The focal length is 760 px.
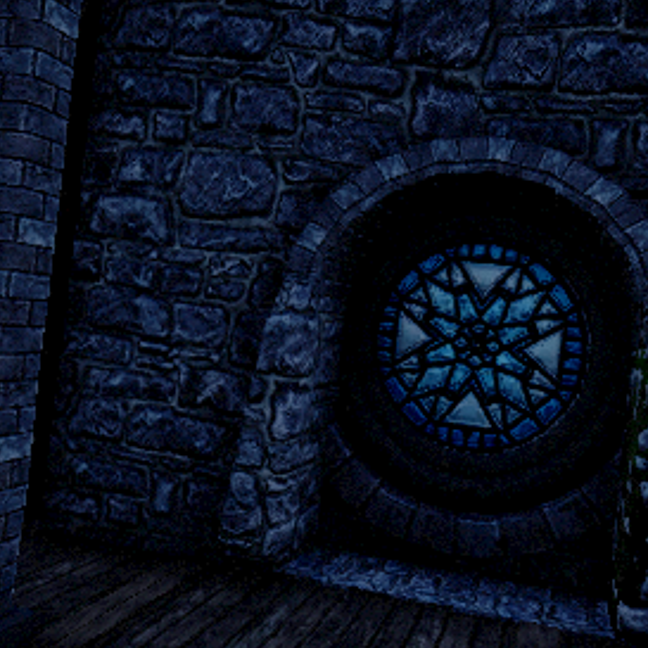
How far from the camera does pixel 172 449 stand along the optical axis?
7.07 metres

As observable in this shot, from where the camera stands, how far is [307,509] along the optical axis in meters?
7.20

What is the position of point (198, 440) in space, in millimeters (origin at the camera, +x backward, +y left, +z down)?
(-6992, 1113, 1043)

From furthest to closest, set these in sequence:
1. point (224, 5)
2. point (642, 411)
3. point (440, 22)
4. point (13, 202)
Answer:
1. point (224, 5)
2. point (440, 22)
3. point (642, 411)
4. point (13, 202)

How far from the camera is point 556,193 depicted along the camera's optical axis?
6020 mm

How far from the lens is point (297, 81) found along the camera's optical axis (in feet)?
22.3

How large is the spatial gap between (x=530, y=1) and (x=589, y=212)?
186 centimetres

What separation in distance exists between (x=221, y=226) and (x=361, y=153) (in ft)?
4.73

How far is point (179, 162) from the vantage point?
23.3ft

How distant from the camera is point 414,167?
20.8 feet

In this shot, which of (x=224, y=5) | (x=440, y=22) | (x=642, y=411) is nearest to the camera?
(x=642, y=411)

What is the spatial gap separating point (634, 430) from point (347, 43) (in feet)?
13.4

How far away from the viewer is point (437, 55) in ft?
21.0

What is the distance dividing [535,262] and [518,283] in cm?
26

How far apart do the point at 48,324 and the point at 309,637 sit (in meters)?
3.72

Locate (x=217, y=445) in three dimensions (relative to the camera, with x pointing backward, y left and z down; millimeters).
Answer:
(-6935, 936, 1079)

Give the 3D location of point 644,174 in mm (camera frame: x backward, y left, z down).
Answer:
(-5874, -2574, -1202)

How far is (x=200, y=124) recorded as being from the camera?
278 inches

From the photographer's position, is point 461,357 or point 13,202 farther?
point 461,357

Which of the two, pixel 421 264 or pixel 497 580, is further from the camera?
pixel 421 264

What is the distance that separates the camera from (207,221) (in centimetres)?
701

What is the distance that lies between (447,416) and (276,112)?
3.31 meters

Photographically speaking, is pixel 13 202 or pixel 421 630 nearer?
pixel 13 202
